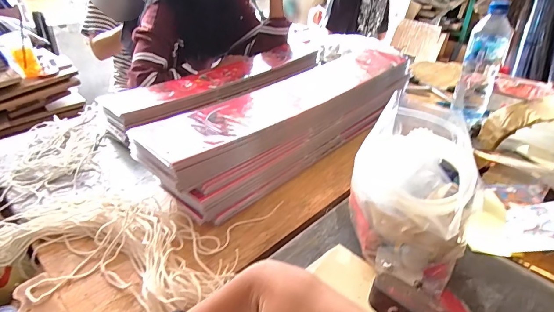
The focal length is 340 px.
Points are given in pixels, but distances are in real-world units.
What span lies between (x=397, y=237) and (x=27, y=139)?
68.6 centimetres

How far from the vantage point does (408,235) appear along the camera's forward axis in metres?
0.340

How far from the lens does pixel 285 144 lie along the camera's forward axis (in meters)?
0.514

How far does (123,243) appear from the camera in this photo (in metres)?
0.403

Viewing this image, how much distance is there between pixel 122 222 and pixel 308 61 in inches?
25.58

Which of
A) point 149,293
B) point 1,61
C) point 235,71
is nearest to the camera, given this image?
point 149,293

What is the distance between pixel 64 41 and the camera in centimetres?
220.1

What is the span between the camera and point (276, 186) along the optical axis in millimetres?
519

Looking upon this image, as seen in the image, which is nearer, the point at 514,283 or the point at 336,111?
the point at 514,283

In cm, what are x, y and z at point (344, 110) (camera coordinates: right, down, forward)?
(11.8, -8.0, 59.7)

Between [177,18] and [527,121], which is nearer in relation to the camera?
[527,121]

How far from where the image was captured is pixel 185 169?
40.2 cm

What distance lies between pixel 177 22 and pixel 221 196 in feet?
1.994

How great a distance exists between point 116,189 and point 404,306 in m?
0.448

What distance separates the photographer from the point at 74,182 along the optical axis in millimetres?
541

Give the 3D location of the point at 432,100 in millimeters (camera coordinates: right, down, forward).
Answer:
(370, -131, 821)

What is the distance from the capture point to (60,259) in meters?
0.403

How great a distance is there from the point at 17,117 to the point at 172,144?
1091 millimetres

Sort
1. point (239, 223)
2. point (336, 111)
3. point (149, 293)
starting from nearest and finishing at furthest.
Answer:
point (149, 293) < point (239, 223) < point (336, 111)

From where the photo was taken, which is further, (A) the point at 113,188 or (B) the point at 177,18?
(B) the point at 177,18

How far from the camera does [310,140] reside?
55.0 centimetres

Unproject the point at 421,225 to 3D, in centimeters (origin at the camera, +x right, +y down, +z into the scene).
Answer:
(13.6, 6.5, 32.4)

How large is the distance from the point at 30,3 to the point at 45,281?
2.322 meters
